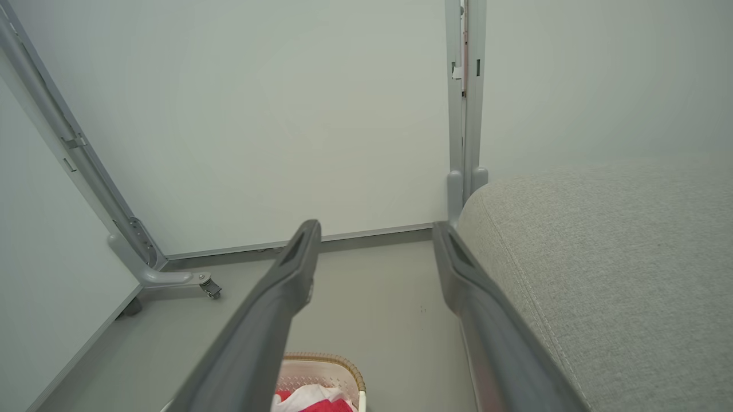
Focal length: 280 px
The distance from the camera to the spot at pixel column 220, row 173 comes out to 76.3 cm.
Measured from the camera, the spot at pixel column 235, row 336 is 6.4 cm away.
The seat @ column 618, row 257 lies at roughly 26.3 cm from the camera.
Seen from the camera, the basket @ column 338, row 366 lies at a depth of 43.4 cm.
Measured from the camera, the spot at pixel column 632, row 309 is 22.0 cm away.
